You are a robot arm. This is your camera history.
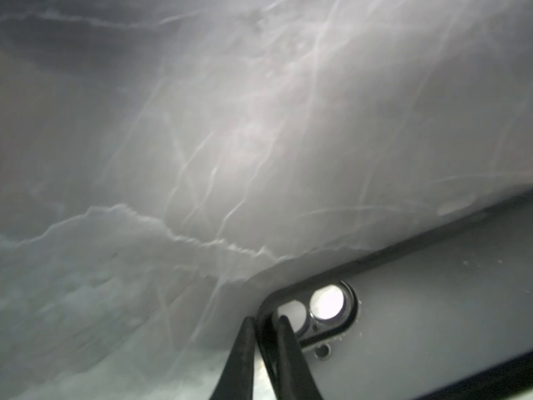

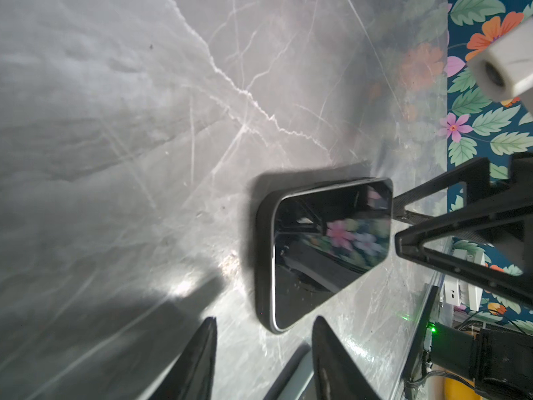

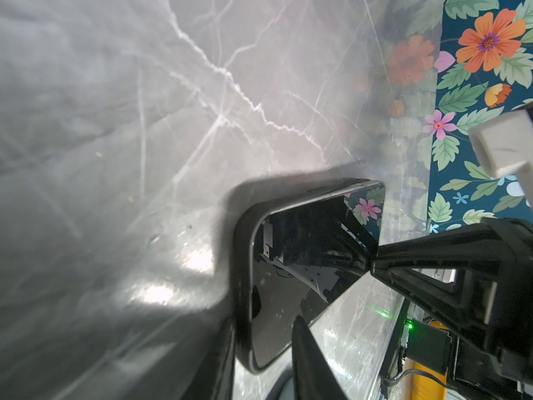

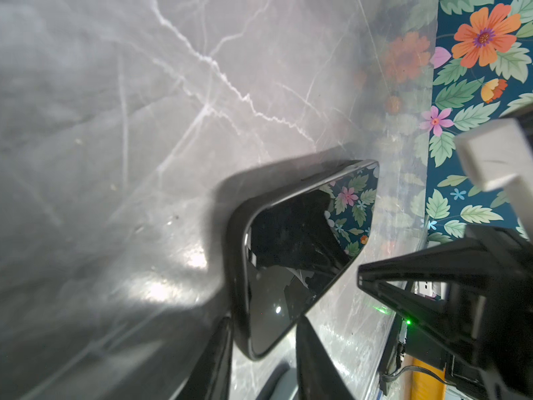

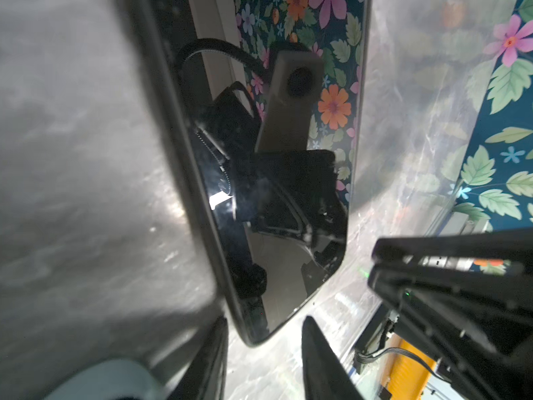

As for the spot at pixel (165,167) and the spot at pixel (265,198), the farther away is the spot at pixel (265,198).
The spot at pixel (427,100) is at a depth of 183 mm.
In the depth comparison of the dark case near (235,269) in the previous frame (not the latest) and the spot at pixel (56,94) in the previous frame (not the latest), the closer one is the spot at pixel (56,94) in the previous frame (not the latest).
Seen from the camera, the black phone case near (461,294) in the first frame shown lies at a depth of 97 mm.
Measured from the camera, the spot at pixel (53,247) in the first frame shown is 93 mm away.
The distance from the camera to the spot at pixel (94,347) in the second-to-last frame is 63 mm.
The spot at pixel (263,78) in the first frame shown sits 93 mm from the camera.
